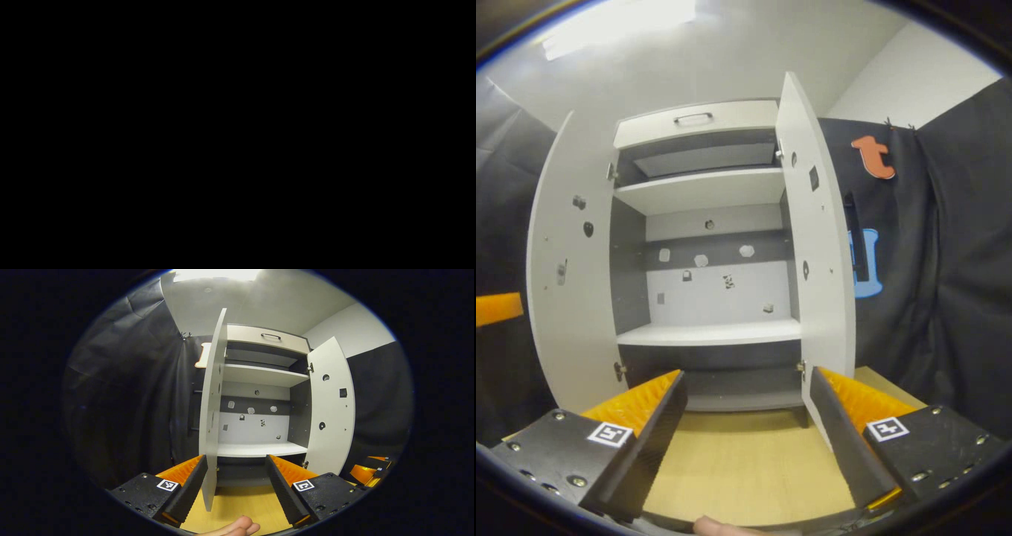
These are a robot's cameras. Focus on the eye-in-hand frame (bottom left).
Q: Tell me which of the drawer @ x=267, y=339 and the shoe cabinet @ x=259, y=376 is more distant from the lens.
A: The shoe cabinet
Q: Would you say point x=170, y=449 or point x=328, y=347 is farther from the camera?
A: Point x=170, y=449
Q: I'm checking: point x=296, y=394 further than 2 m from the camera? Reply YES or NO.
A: NO
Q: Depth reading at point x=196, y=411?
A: Approximately 0.819 m
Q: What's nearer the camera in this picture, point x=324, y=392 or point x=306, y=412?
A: Point x=324, y=392
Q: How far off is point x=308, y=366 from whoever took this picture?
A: Approximately 0.516 m
